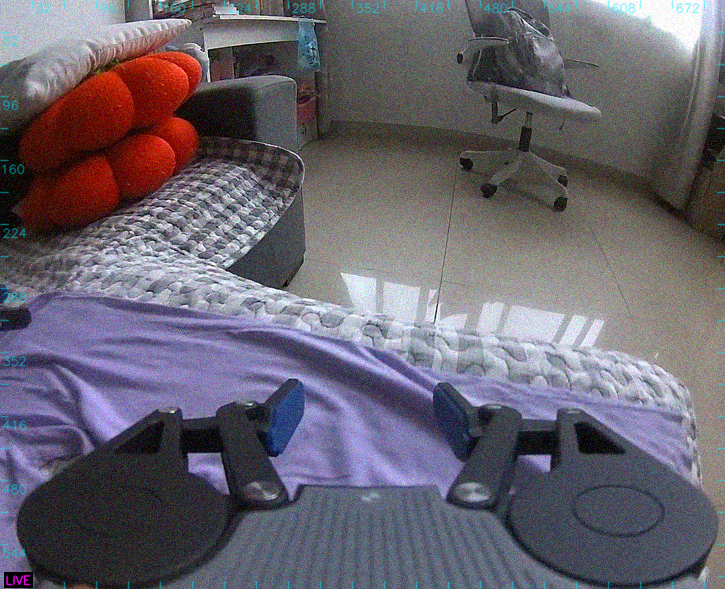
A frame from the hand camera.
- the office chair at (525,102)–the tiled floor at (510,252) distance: 23.9 inches
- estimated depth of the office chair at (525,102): 44.2 inches
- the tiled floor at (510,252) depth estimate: 43.4 inches
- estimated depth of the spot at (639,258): 43.7 inches
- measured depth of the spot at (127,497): 1.8 inches
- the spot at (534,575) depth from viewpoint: 1.3 inches
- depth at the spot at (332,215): 50.0 inches
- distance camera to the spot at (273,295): 12.4 inches
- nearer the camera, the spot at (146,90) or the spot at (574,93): The spot at (146,90)
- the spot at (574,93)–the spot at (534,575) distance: 88.0 inches
